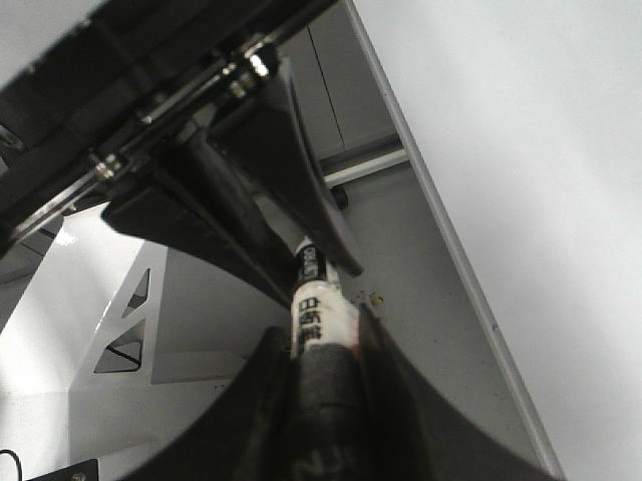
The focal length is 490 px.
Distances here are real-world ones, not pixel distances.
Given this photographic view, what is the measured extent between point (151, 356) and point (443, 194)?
0.369 m

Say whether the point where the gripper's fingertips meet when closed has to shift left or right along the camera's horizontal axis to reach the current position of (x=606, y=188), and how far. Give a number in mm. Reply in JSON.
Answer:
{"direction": "right", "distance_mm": 181}

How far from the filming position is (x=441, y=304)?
1.124 meters

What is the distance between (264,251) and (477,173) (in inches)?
12.34

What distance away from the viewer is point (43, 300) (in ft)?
1.589

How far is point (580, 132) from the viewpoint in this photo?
335mm

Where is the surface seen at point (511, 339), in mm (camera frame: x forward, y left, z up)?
(399, -155, -89)

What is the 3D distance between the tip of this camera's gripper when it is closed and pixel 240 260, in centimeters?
5.4

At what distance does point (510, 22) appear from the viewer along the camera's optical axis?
38.6 cm

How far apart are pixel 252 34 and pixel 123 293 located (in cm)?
40.7

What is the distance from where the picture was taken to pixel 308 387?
100mm

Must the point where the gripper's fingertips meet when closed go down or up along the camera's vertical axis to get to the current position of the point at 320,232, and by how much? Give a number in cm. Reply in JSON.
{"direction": "up", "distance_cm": 3.1}

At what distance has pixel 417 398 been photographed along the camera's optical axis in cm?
8.0

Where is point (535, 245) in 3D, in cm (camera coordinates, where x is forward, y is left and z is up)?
(37.4, -16.3, -1.2)

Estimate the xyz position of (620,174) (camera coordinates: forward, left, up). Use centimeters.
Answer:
(31.0, -18.8, 3.4)

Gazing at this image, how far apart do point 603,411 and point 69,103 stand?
1.169ft

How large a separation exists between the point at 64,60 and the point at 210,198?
0.184 ft

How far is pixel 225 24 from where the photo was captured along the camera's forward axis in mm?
107

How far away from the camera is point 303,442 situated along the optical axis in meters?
0.088

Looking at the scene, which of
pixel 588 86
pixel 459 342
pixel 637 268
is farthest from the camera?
pixel 459 342

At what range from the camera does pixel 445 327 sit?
109.6 centimetres

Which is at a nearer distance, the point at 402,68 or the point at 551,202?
the point at 551,202

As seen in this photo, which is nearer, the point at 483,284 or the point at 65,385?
the point at 483,284

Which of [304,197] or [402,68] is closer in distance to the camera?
[304,197]

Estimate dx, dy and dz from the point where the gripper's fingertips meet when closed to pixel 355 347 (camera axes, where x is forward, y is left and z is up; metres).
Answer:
(0.001, -0.006, 0.004)

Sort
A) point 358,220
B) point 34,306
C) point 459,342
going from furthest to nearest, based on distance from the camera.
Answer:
1. point 358,220
2. point 459,342
3. point 34,306

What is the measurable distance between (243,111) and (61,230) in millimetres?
414
